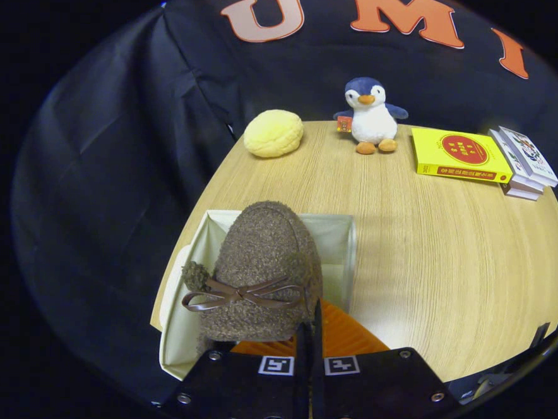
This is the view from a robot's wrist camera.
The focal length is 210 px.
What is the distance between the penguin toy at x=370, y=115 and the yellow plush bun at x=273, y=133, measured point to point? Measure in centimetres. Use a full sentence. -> A string stretched from the penguin toy at x=370, y=115 to the yellow plush bun at x=273, y=133 would measure 25.1 cm.
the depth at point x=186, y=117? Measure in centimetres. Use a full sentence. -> Point x=186, y=117 has a depth from the camera of 79.5 cm.
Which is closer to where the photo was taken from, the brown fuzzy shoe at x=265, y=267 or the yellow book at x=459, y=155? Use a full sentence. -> Of the brown fuzzy shoe at x=265, y=267 and the yellow book at x=459, y=155, the one in front from the camera's view is the brown fuzzy shoe.
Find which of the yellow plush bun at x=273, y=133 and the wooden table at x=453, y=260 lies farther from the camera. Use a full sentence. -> Depth comparison of the yellow plush bun at x=273, y=133 and the wooden table at x=453, y=260: the farther is the yellow plush bun.
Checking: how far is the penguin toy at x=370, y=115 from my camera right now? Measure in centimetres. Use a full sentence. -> The camera is separated from the penguin toy at x=370, y=115 by 42.7 cm.
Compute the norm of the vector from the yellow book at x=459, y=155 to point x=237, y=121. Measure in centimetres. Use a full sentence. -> The distance separating the yellow book at x=459, y=155 and point x=237, y=121 is roughly 93.4 cm.
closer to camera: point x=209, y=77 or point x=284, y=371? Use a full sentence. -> Depth-wise, of point x=209, y=77 and point x=284, y=371, the nearer is point x=284, y=371.
